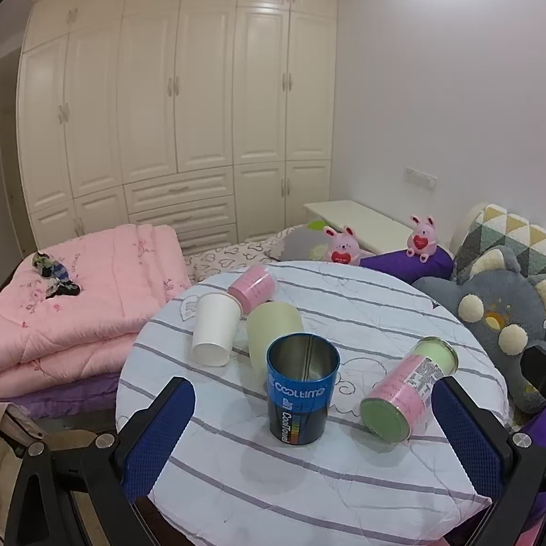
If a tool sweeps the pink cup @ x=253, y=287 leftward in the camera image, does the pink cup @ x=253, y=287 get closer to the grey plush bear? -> no
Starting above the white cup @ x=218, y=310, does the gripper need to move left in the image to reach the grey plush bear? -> no
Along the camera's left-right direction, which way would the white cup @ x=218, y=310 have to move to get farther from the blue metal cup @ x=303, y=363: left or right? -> left
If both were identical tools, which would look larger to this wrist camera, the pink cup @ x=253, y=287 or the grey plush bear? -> the pink cup
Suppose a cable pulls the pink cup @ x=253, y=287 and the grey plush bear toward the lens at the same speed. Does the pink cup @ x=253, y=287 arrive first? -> yes
